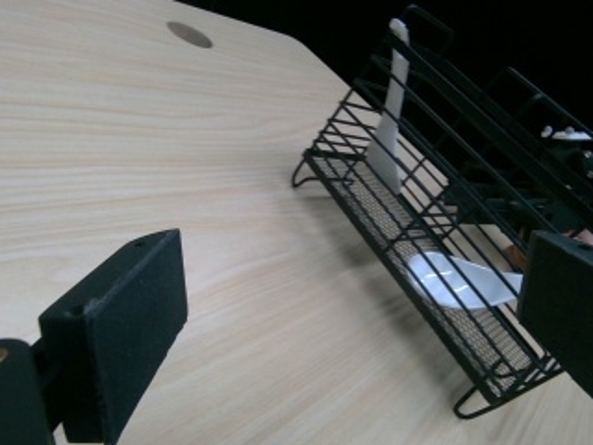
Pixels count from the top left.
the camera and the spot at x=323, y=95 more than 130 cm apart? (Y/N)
N.

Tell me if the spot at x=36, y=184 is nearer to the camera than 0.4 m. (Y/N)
Y.

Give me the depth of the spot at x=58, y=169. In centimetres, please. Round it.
22 cm from the camera.

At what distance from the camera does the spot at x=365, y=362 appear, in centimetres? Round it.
Maybe 22 cm.

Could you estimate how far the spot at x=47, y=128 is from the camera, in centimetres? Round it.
Maybe 23 cm.

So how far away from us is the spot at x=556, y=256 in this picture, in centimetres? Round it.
8 cm, roughly.

